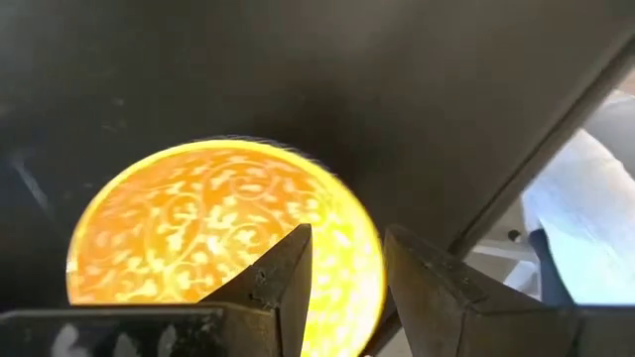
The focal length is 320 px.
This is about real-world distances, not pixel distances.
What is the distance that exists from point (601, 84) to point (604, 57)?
1.4 centimetres

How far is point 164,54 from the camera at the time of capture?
150mm

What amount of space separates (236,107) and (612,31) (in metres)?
0.191

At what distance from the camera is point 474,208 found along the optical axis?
0.181m

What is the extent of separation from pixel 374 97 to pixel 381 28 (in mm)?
32

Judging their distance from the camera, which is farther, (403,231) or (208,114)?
(208,114)

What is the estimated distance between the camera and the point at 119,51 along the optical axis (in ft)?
0.491

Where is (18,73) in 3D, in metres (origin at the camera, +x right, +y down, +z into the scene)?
(-0.143, -0.051, 0.151)

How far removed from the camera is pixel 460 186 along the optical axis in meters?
0.177

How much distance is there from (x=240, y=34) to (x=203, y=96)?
3.4cm

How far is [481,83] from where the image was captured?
0.532 feet

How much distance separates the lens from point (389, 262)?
9.9 centimetres

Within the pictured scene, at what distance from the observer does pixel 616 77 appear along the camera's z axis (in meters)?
0.164

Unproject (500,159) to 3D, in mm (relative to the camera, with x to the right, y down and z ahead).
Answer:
(98, -12, 174)

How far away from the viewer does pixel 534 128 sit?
0.558 ft

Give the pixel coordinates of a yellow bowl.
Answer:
(207, 228)

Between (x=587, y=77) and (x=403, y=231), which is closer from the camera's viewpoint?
(x=403, y=231)

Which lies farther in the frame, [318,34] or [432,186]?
[432,186]
